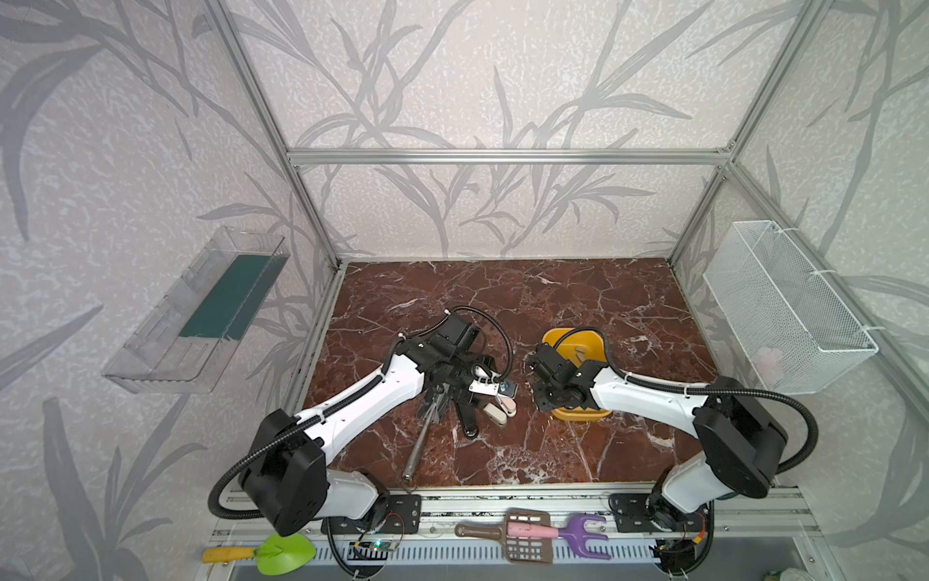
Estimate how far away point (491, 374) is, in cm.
66.9
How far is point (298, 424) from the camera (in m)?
0.439
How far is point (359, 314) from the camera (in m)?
1.094
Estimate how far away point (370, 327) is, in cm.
106.2
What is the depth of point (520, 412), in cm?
90.0
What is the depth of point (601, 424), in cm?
88.1
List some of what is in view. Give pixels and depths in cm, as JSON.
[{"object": "purple plastic fork tool", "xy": [578, 535], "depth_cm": 71.4}, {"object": "small circuit board", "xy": [367, 549], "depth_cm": 74.1}, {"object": "pink handle tool", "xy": [513, 528], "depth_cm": 70.7}]
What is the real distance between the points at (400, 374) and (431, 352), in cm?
6.9
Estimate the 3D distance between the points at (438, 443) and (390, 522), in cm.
18.3
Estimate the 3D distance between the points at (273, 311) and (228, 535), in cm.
50.1
